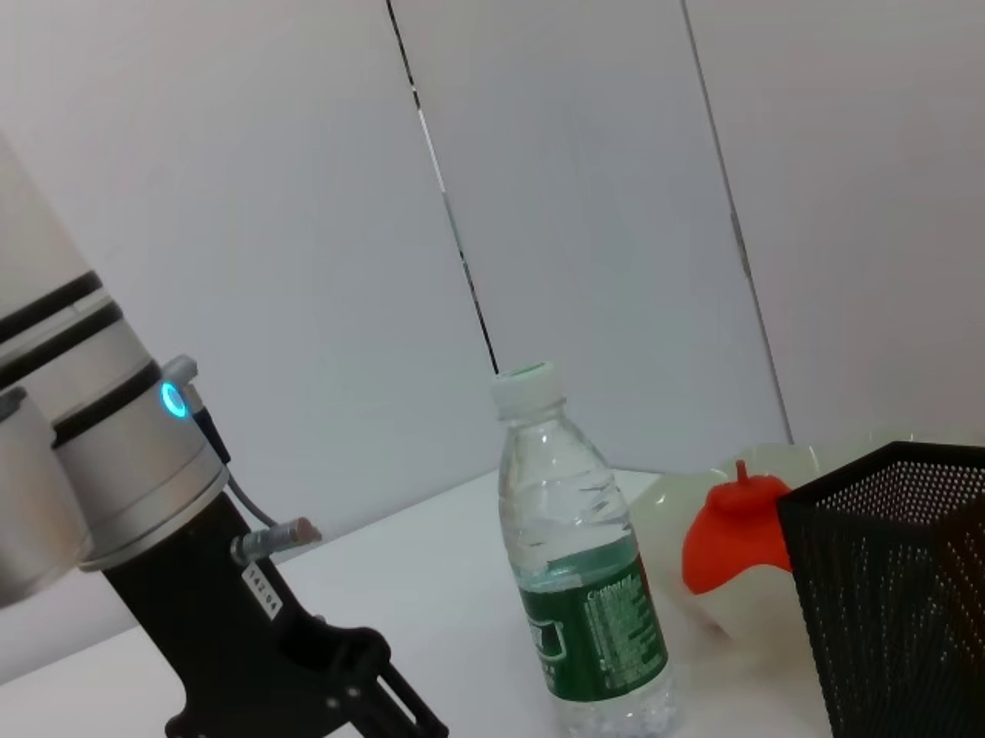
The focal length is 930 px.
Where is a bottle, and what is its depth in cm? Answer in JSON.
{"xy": [585, 591], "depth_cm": 41.1}
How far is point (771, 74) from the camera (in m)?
0.593
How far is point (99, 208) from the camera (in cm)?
83.9
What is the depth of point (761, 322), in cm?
66.9
